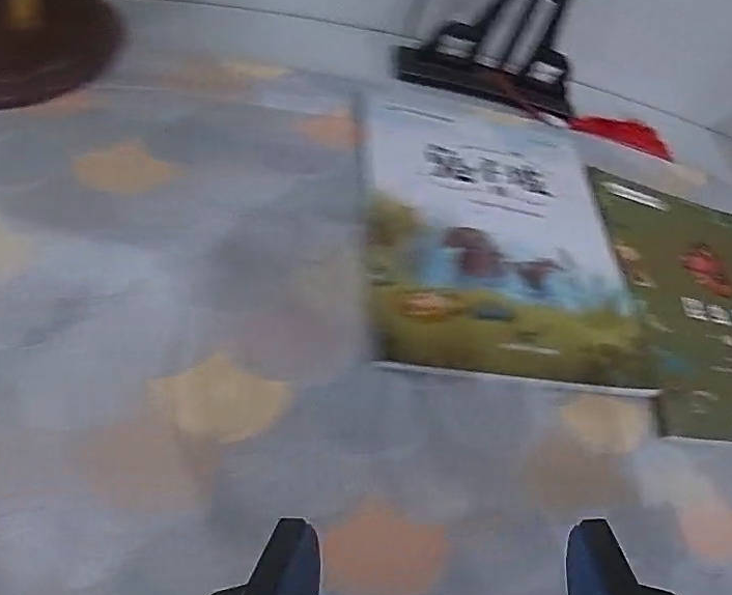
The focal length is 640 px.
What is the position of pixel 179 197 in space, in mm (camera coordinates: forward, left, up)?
(322, 98, 53)

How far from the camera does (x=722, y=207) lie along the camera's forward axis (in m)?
0.500

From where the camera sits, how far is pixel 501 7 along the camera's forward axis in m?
0.428

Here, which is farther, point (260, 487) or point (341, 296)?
point (341, 296)

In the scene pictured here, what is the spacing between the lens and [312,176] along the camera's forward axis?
14.12 inches

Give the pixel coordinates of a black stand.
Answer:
[524, 15]

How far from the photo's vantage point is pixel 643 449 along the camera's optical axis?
1.008ft

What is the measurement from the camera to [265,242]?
12.54 inches

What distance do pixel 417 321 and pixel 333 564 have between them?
0.416 ft

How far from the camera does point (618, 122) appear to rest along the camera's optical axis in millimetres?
524

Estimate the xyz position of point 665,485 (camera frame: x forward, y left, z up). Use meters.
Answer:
(0.296, -0.156, -0.097)

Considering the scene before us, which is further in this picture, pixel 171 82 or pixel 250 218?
pixel 171 82

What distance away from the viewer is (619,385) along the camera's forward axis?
32.4cm

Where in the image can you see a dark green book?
[720, 322]

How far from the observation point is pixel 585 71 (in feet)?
1.785

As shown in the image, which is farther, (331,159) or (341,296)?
(331,159)

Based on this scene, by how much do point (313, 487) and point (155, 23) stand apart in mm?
361

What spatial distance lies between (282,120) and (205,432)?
0.214 m

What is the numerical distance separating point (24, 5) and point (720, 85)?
614 mm
